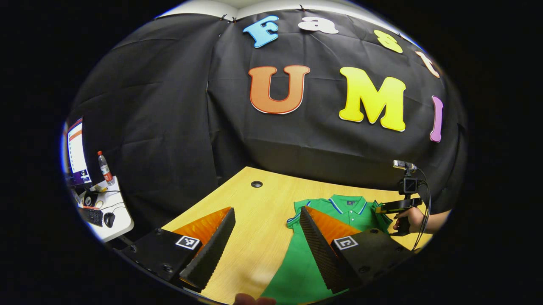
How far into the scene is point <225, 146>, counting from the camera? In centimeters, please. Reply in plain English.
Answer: The distance between the lens and point <225, 146> is 72.6 cm.
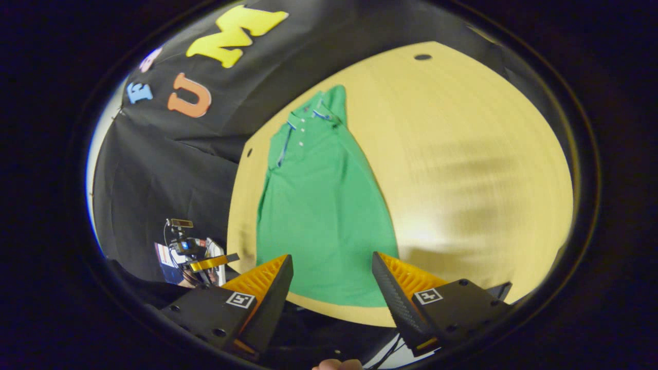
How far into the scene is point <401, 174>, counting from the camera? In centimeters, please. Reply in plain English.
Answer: The distance between the lens and point <401, 174> is 23.0 cm.
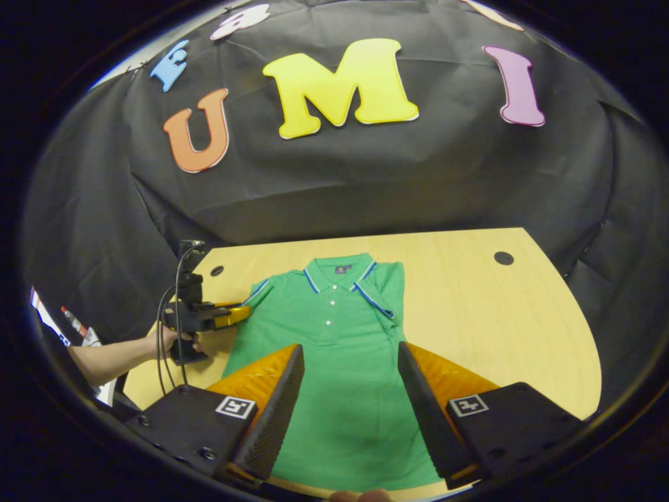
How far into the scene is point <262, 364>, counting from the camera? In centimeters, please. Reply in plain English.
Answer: The distance between the lens and point <262, 364> is 11.5 cm.
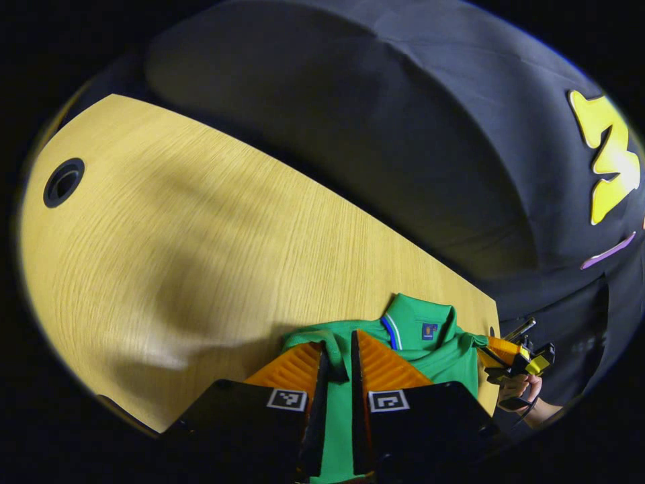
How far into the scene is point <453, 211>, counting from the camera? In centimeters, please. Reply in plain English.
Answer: The distance between the lens and point <453, 211> is 23.1 cm.
